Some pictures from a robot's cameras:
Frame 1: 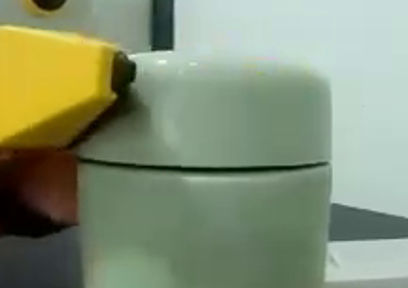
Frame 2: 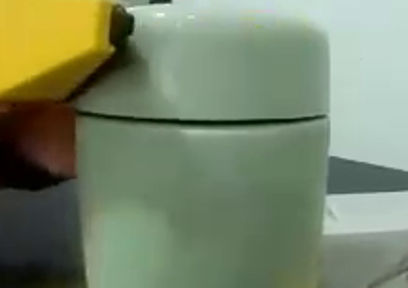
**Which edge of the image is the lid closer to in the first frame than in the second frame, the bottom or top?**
bottom

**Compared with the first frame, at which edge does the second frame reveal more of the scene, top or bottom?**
bottom

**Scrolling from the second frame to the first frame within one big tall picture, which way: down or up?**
up

